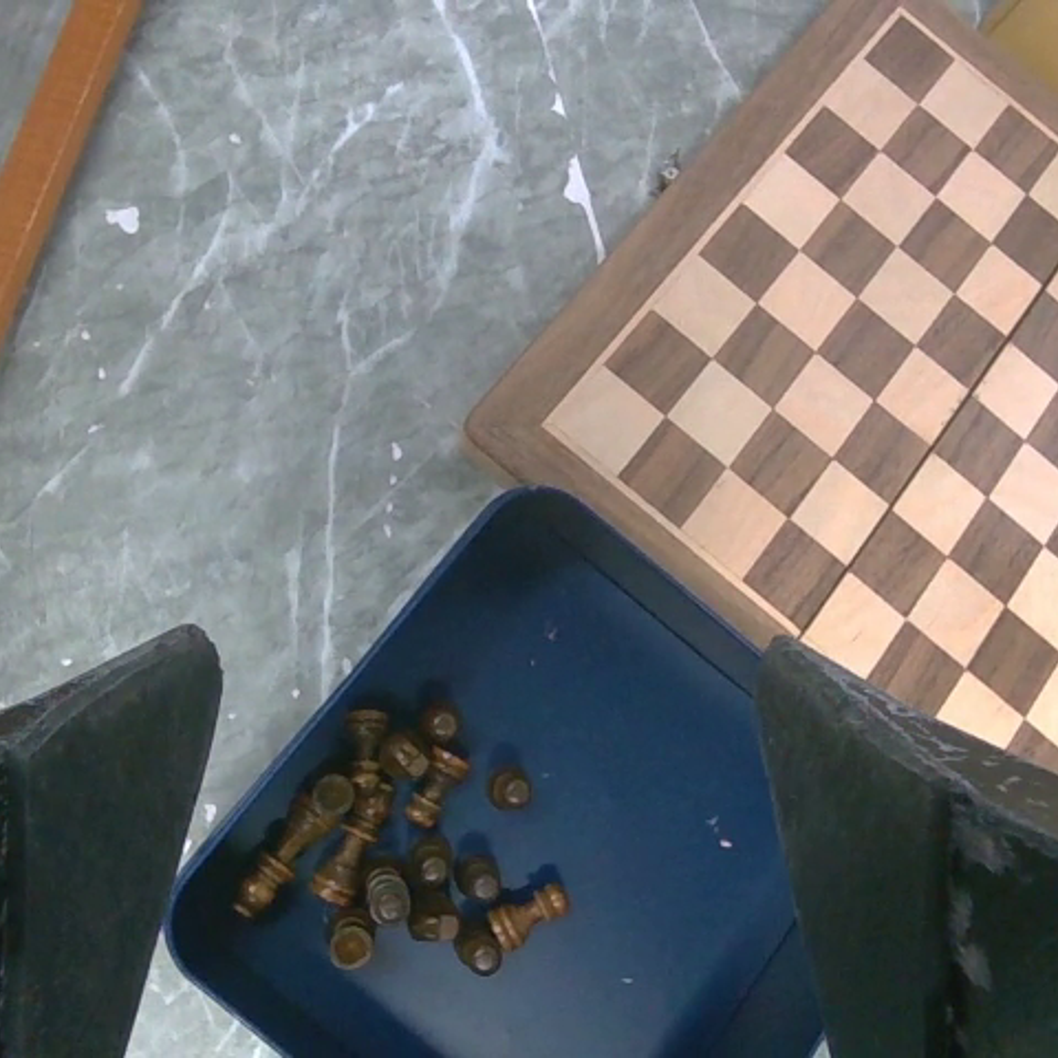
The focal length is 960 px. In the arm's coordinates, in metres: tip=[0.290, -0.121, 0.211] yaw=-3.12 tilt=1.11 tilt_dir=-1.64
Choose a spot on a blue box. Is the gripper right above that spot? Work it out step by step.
Blue box: at (598, 677)
Going straight down, the gripper lands at: (410, 702)
Gap right in the picture: about 0.069 m
Gap up in the picture: about 0.011 m
Picture right, in the arm's axes = (cos(yaw), sin(yaw)) = (cos(-3.12), sin(-3.12)) = (-1.000, -0.022)
Picture up, in the arm's axes = (-sin(yaw), cos(yaw)) = (0.022, -1.000)
Move = gap right * picture right + gap up * picture up = 0.069 * (-1.000, -0.022) + 0.011 * (0.022, -1.000) = (-0.069, -0.013) m
New position = tip + move = (0.290, -0.121) + (-0.069, -0.013) = (0.221, -0.134) m
Length of the move = sqrt((-0.069)^2 + (-0.013)^2) = 0.070 m
Lined up (within 0.02 m)? 0.070 >= 0.02, so no
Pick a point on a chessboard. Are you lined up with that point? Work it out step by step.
Chessboard: at (918, 384)
Going straight down, the gripper lands at: (410, 702)
Gap right in the picture: about 0.193 m
Gap up in the picture: about 0.125 m
Picture right, in the arm's axes = (cos(yaw), sin(yaw)) = (cos(-3.12), sin(-3.12)) = (-1.000, -0.022)
Picture up, in the arm's axes = (-sin(yaw), cos(yaw)) = (0.022, -1.000)
Move = gap right * picture right + gap up * picture up = 0.193 * (-1.000, -0.022) + 0.125 * (0.022, -1.000) = (-0.190, -0.129) m
New position = tip + move = (0.290, -0.121) + (-0.190, -0.129) = (0.100, -0.250) m
Length of the move = sqrt((-0.190)^2 + (-0.129)^2) = 0.230 m
Lined up (within 0.02 m)? 0.230 >= 0.02, so no
